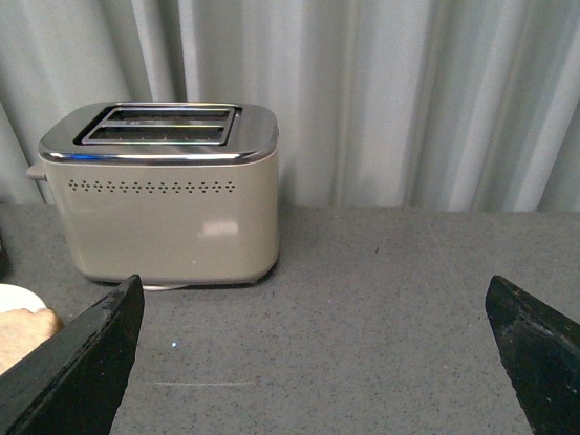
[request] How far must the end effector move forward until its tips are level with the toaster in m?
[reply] Around 0.290 metres
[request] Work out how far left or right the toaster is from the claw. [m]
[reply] 0.120 metres to the left
